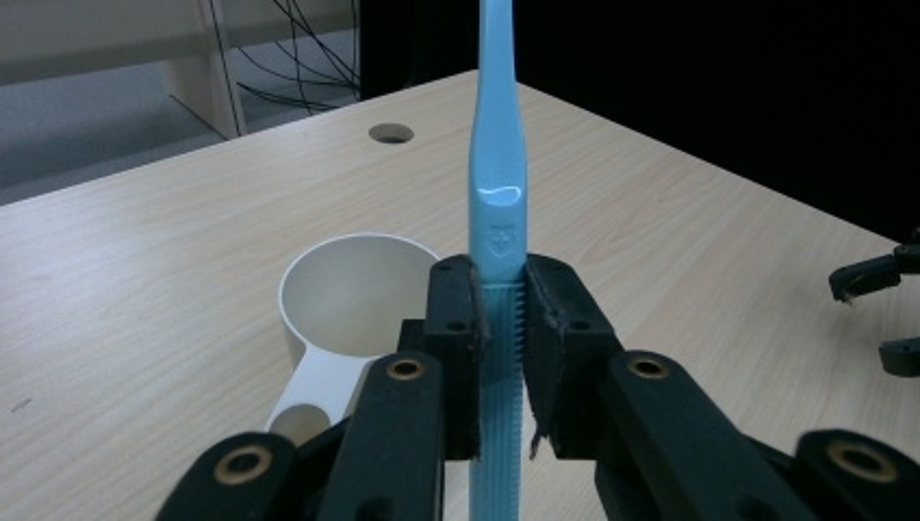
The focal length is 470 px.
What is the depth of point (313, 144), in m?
0.48
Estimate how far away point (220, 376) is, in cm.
27.1
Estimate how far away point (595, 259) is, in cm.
38.9
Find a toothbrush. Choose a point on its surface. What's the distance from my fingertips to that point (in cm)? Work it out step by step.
Where the fingertips would meet: at (500, 292), depth ≈ 11.4 cm
Toothbrush: at (495, 142), depth ≈ 9.4 cm
Ahead = object depth - fingertip depth = 9.4 - 11.4 = -2.0 cm
Right of the fingertips ≈ -0.2 cm
Down from the fingertips ≈ -3.1 cm
Distance = √(ahead² + right² + down²) = √((-2.0)² + (-0.2)² + (-3.1)²) = 3.7 cm
